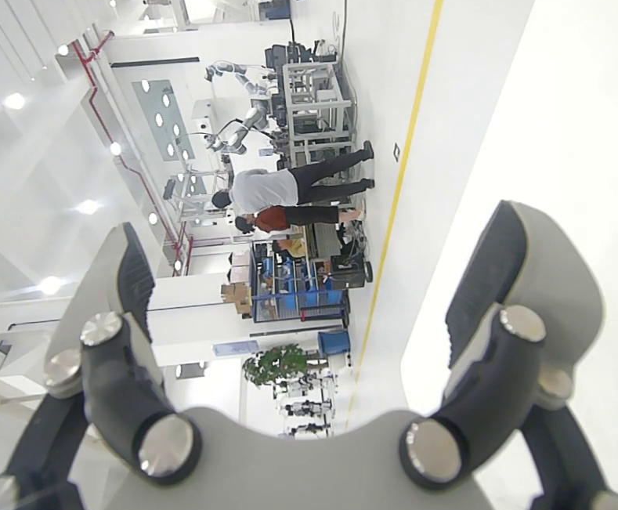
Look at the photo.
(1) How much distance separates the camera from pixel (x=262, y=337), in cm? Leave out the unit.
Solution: 601.0
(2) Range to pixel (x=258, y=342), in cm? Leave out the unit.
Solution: 606.8
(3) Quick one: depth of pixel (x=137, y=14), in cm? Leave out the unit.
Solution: 558.4
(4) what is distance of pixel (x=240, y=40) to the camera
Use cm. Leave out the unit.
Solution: 565.5
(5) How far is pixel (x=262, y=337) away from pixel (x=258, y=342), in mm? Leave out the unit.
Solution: 143
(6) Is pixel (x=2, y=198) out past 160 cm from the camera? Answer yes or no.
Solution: Yes
